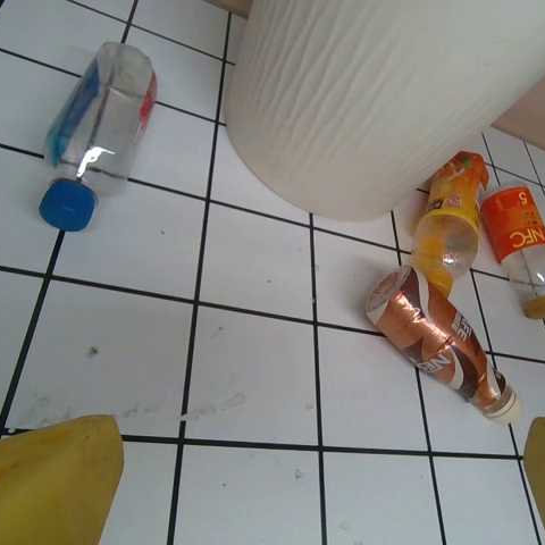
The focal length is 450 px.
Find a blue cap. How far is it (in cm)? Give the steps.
Pixel: (67, 204)
Endpoints: (57, 227), (79, 182)
Apparent span = √((79 − 57)² + (227 − 182)²) = 50 px
Physical span ≈ 3.3 cm
Depth = focal length × physical span / apparent span = 450 × 3.3 / 50 = 29.7 cm
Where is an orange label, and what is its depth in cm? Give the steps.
Pixel: (512, 218)
Endpoints: (502, 190), (523, 248)
Apparent span = √((523 − 502)² + (248 − 190)²) = 62 px
Physical span ≈ 7.4 cm
Depth = focal length × physical span / apparent span = 450 × 7.4 / 62 = 53.7 cm
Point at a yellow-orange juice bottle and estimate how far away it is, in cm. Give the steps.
Pixel: (446, 235)
Endpoints: (424, 213), (479, 230)
Apparent span = √((479 − 424)² + (230 − 213)²) = 58 px
Physical span ≈ 5.5 cm
Depth = focal length × physical span / apparent span = 450 × 5.5 / 58 = 42.7 cm
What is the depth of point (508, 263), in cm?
51.5
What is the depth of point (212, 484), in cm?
28.2
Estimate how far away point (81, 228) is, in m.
0.304
